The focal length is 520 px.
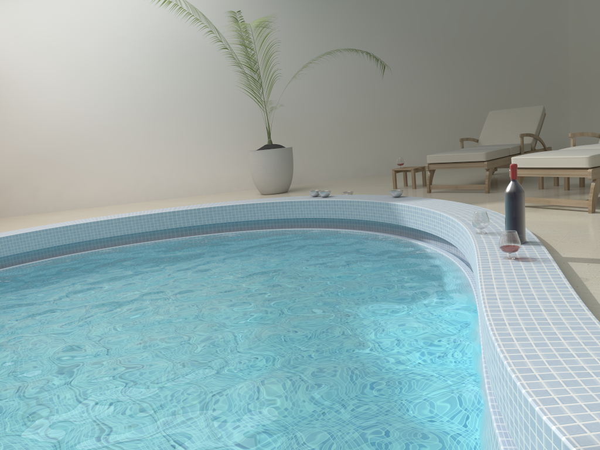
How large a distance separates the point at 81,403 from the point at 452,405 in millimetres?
1540

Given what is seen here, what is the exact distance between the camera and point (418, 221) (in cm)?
454

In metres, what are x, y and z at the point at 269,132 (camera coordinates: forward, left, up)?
(7.48, 0.44, 1.34)

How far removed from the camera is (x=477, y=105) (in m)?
8.84

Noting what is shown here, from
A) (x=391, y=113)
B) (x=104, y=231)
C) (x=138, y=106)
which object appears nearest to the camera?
(x=104, y=231)

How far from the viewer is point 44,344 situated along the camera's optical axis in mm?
3005

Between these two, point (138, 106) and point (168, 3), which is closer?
point (168, 3)

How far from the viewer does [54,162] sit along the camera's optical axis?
803 centimetres

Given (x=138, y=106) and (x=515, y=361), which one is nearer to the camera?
(x=515, y=361)

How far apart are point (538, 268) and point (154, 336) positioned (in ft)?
6.74

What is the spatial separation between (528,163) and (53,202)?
6906 millimetres

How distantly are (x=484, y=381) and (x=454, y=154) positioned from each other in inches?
154

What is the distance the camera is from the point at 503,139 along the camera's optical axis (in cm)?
652

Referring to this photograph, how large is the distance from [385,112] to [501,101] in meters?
2.07

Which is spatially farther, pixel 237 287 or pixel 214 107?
pixel 214 107

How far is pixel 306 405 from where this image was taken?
203 cm

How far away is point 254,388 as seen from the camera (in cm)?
221

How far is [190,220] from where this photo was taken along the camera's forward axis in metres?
6.08

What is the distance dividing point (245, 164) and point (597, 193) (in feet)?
18.3

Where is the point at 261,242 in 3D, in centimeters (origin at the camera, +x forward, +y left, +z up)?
(535, 40, -18)

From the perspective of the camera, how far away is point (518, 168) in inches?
173

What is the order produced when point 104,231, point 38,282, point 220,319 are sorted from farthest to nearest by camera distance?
point 104,231, point 38,282, point 220,319

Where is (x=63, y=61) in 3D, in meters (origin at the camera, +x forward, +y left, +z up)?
(7.83, 3.56, 2.46)
